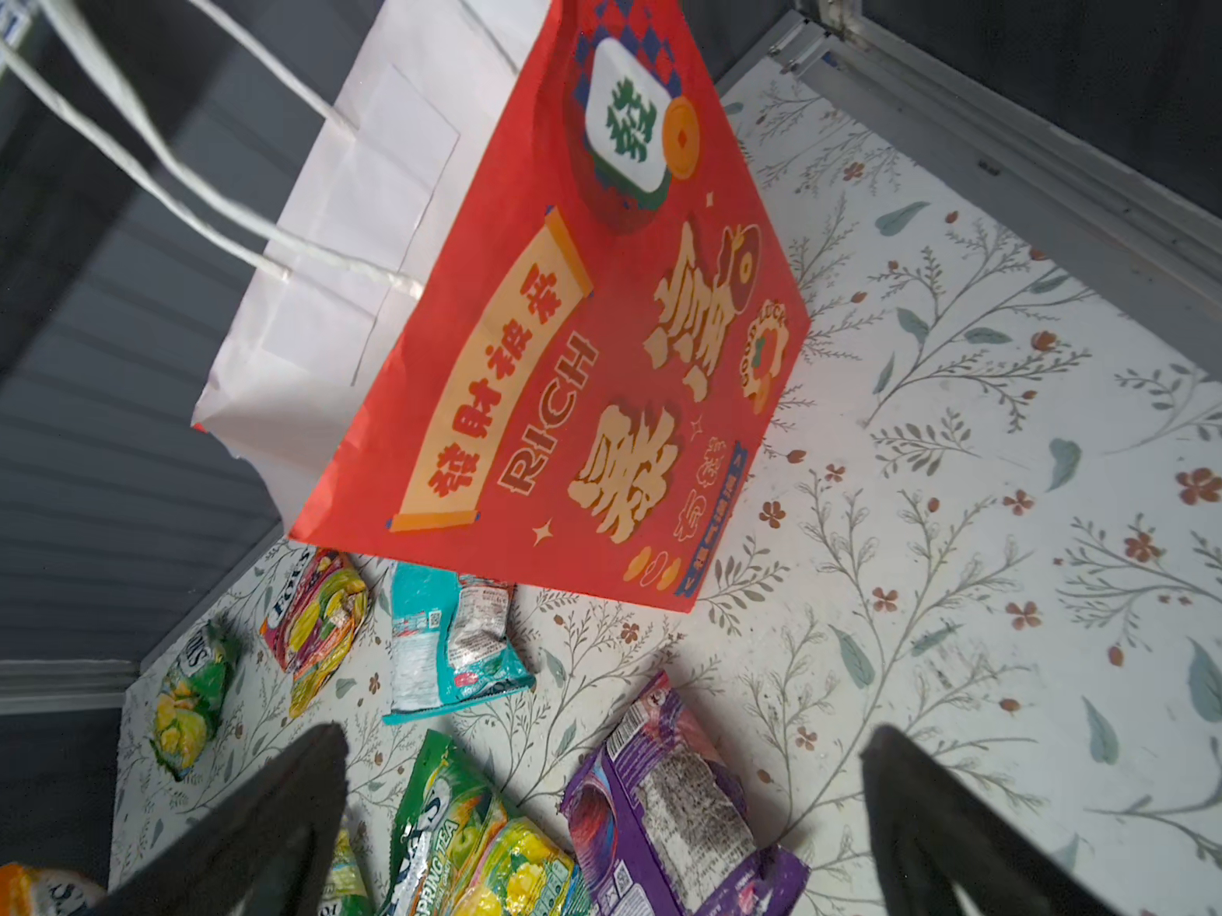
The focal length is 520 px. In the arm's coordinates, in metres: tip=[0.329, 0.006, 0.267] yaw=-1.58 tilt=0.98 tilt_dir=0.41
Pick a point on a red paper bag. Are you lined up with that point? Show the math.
Red paper bag: at (551, 445)
Going straight down, the gripper lands at: (843, 715)
Offset right in the picture ~ -0.059 m
Offset up in the picture ~ 0.091 m
Picture right, in the arm's axes = (cos(yaw), sin(yaw)) = (cos(-1.58), sin(-1.58)) = (-0.009, -1.000)
Picture up, in the arm's axes = (-sin(yaw), cos(yaw)) = (1.000, -0.009)
Move = offset right * picture right + offset up * picture up = -0.059 * (-0.009, -1.000) + 0.091 * (1.000, -0.009) = (0.092, 0.058) m
Target = tip + move = (0.329, 0.006) + (0.092, 0.058) = (0.421, 0.064) m
Distance to move = sqrt(0.092**2 + 0.058**2) = 0.109 m
Lined up (within 0.02 m)? 0.109 >= 0.02, so no
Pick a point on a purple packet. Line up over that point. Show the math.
Purple packet: at (675, 866)
Going straight down, the gripper lands at: (843, 715)
Offset right in the picture ~ -0.084 m
Offset up in the picture ~ -0.068 m
Picture right, in the arm's axes = (cos(yaw), sin(yaw)) = (cos(-1.58), sin(-1.58)) = (-0.009, -1.000)
Picture up, in the arm's axes = (-sin(yaw), cos(yaw)) = (1.000, -0.009)
Move = offset right * picture right + offset up * picture up = -0.084 * (-0.009, -1.000) + (-0.068) * (1.000, -0.009) = (-0.067, 0.085) m
Target = tip + move = (0.329, 0.006) + (-0.067, 0.085) = (0.262, 0.091) m
Distance to move = sqrt((-0.067)**2 + 0.085**2) = 0.108 m
Lined up before moving (within 0.02 m)? 0.108 >= 0.02, so no
